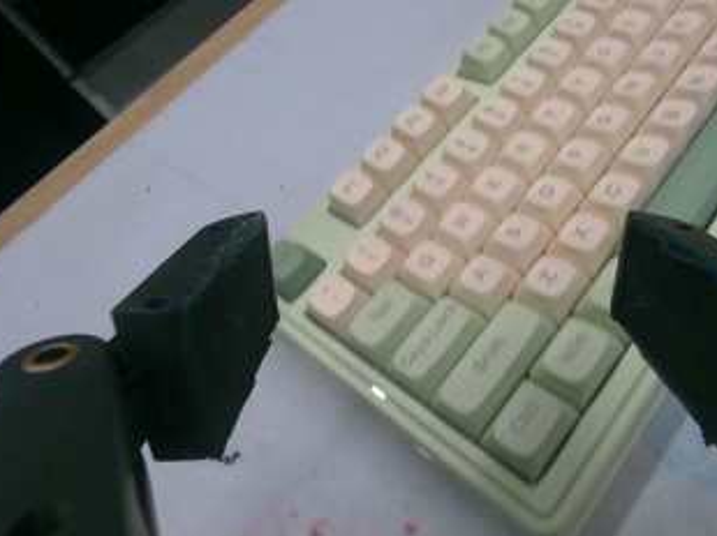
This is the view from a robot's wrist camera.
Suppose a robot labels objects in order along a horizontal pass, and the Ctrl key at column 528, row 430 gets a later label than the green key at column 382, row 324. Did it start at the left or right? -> left
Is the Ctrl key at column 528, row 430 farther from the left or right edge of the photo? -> left
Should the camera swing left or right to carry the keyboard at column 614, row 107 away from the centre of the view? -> left
